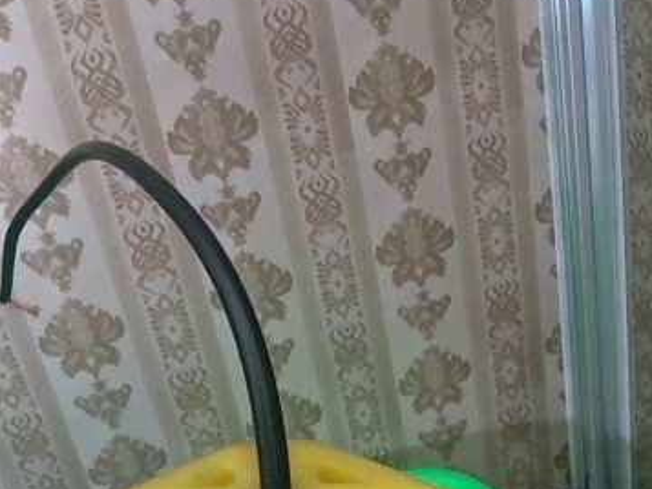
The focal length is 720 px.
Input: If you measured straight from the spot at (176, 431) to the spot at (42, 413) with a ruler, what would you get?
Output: 11.3 centimeters.
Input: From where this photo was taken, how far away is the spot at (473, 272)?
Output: 63.0 centimeters.
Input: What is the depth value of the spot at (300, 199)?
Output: 56.5 centimeters.
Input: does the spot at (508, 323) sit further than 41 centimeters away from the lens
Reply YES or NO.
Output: YES.
